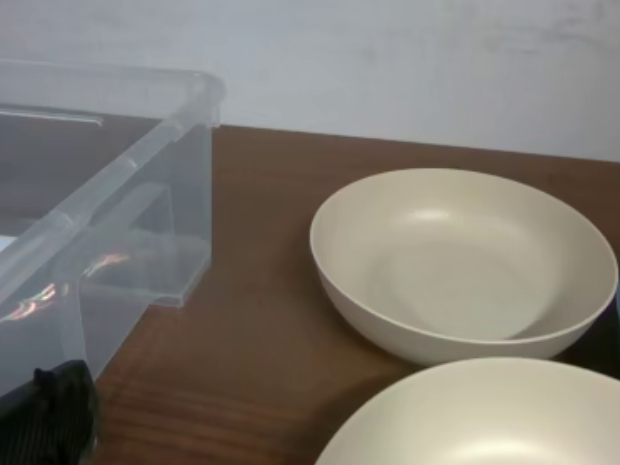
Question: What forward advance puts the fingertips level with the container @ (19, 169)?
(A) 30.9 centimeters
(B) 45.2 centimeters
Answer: A

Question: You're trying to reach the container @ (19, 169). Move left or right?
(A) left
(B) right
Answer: A

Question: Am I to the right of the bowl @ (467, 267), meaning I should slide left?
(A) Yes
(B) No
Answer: B

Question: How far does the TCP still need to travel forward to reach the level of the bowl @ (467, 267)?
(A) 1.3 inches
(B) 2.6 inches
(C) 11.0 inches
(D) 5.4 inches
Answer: C

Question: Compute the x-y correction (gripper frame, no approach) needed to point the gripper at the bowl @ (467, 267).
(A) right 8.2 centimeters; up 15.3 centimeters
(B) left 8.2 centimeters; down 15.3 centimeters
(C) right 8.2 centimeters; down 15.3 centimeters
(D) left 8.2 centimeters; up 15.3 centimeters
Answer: C

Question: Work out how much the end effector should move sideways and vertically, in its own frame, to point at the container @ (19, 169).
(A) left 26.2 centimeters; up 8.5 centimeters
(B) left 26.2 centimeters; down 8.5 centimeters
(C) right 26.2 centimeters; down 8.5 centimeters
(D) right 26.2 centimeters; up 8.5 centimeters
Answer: B

